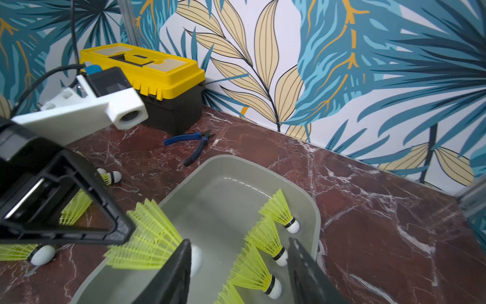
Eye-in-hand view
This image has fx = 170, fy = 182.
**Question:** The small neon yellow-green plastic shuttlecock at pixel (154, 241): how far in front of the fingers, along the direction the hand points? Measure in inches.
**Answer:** approximately 1.6 inches

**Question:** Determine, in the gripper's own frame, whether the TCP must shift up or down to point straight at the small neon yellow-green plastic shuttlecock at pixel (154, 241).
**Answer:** down

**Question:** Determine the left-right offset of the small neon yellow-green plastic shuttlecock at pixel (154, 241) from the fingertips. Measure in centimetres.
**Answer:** 7.7 centimetres left

